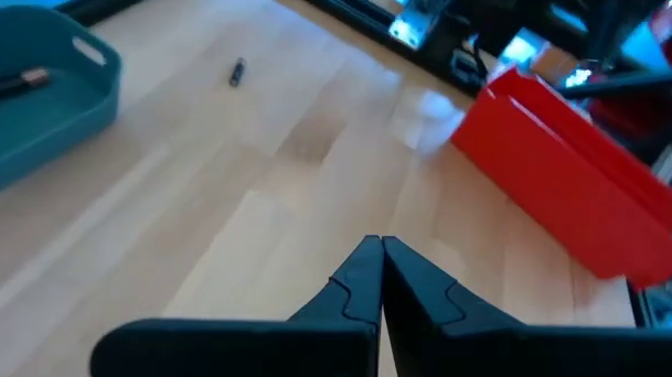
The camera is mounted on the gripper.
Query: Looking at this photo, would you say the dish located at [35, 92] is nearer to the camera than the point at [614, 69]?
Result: Yep.
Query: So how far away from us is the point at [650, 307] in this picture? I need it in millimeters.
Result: 441 mm.
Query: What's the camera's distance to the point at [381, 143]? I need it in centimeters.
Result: 43.7 cm.
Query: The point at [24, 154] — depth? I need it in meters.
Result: 0.250 m.
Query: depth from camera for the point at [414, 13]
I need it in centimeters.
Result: 61.1 cm.
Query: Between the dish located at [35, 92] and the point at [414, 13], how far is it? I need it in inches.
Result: 21.4 in.
